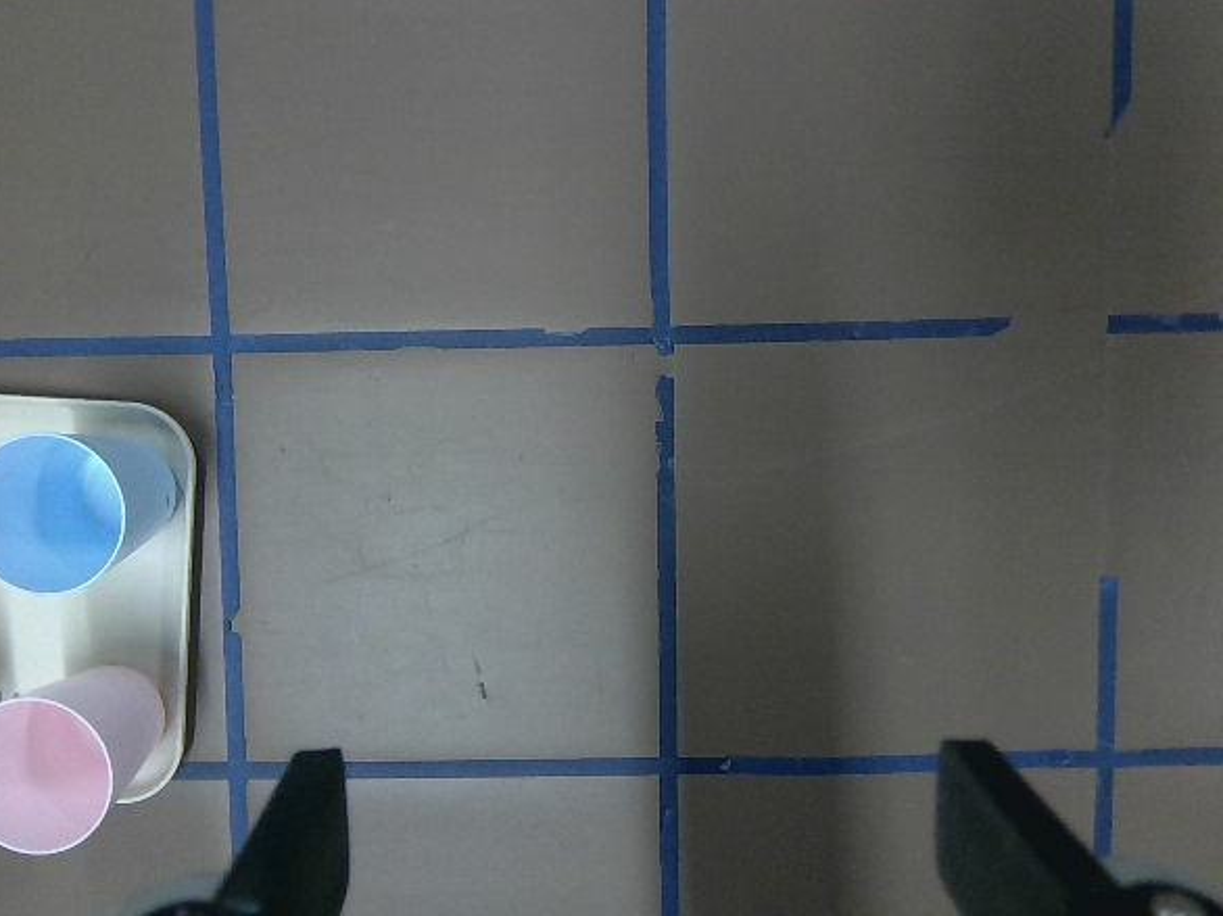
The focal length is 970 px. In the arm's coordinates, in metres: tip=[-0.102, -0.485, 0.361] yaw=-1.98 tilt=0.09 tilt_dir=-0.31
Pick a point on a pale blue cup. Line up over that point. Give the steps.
Pale blue cup: pixel (57, 508)
Spot straight below the gripper: (596, 506)
Error right in the picture ≈ -0.280 m
Error up in the picture ≈ 0.009 m
Picture right, in the arm's axes = (cos(yaw), sin(yaw)) = (cos(-1.98), sin(-1.98)) = (-0.398, -0.917)
Picture up, in the arm's axes = (-sin(yaw), cos(yaw)) = (0.917, -0.398)
Move = error right × picture right + error up × picture up = -0.280 × (-0.398, -0.917) + 0.009 × (0.917, -0.398) = (0.120, 0.253) m
Target = tip + move = (-0.102, -0.485) + (0.120, 0.253) = (0.018, -0.232) m
Length of the move = √(0.120² + 0.253²) = 0.280 m
Already lined up (within 0.02 m)? 0.280 ≥ 0.02, so no
